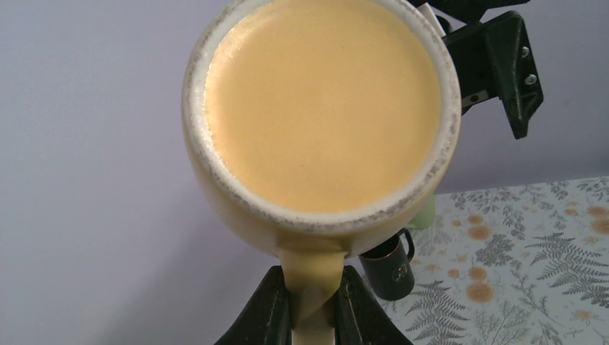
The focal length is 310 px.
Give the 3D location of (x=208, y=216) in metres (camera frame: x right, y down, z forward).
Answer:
(-0.171, 0.079, 0.545)

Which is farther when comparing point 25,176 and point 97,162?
point 97,162

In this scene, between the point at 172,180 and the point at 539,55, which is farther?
the point at 539,55

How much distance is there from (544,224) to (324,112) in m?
0.702

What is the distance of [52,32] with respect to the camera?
1.272ft

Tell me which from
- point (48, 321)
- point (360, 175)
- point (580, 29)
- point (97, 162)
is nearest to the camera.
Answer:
point (360, 175)

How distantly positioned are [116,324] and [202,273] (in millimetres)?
144

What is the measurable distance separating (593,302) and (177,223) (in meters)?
0.630

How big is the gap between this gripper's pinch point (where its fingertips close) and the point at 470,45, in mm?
205

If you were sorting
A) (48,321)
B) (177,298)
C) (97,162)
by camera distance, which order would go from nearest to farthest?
(48,321) → (97,162) → (177,298)

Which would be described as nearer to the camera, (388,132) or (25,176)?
(388,132)

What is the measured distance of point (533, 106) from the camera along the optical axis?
0.203 meters

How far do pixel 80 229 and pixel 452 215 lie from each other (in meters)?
0.693

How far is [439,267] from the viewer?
600 mm

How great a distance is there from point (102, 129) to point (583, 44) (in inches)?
32.97

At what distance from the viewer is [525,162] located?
0.725 meters

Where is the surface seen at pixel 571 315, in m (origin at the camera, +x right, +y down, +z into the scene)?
(0.381, 0.207, 0.442)

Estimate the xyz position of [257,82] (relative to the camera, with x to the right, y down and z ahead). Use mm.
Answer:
(-10, -18, 63)

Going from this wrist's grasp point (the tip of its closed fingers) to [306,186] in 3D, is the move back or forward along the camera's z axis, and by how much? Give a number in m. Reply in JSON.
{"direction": "back", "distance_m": 0.036}

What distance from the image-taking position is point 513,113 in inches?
6.84

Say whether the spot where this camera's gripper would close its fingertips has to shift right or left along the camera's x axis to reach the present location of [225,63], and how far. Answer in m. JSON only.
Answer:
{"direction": "left", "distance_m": 0.018}

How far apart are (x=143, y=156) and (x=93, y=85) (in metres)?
0.114

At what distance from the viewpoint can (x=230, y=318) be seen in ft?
1.810

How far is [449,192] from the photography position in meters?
0.828

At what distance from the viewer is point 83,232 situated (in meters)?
0.379

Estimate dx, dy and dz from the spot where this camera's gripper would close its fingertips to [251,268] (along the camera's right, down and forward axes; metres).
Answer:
(-0.110, 0.158, 0.524)

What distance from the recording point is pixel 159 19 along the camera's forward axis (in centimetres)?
52.3
